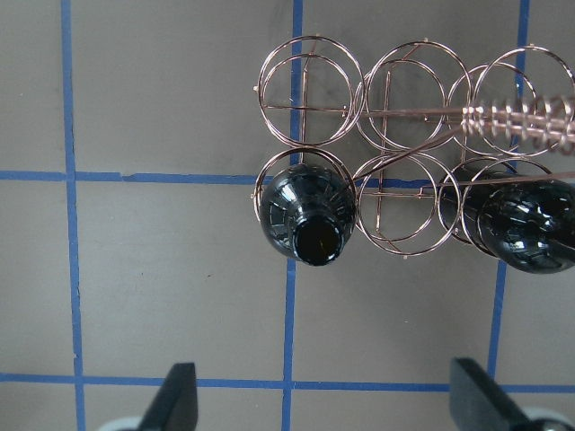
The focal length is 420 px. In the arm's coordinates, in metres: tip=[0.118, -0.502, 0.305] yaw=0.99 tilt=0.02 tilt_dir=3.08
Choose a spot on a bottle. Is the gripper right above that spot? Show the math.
Bottle: at (316, 213)
Going straight down, the gripper lands at: (303, 246)
Gap right in the picture ≈ 0.002 m
Gap up in the picture ≈ 0.057 m
Picture right, in the arm's axes = (cos(yaw), sin(yaw)) = (cos(0.99), sin(0.99)) = (0.549, 0.836)
Picture up, in the arm's axes = (-sin(yaw), cos(yaw)) = (-0.836, 0.549)
Move = gap right × picture right + gap up × picture up = 0.002 × (0.549, 0.836) + 0.057 × (-0.836, 0.549) = (-0.047, 0.033) m
Target = tip + move = (0.118, -0.502) + (-0.047, 0.033) = (0.071, -0.469) m
Distance to move = √((-0.047)² + 0.033²) = 0.057 m
Lined up (within 0.02 m)? 0.057 ≥ 0.02, so no
